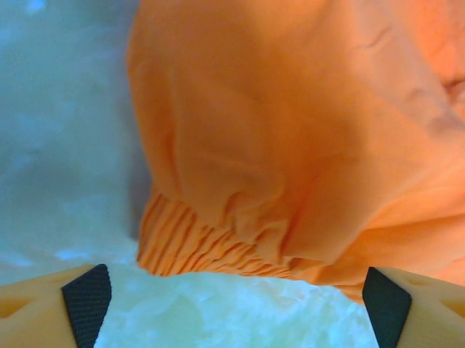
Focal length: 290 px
[request] Measured only along the gripper's pointing direction, how far away from the fingertips is the ribbed waistband located at 203,250? Use cm.
[reply] 2.8
[request] Does the end effector need a leftward or rightward shift to align with the ribbed waistband located at 203,250?
[reply] left
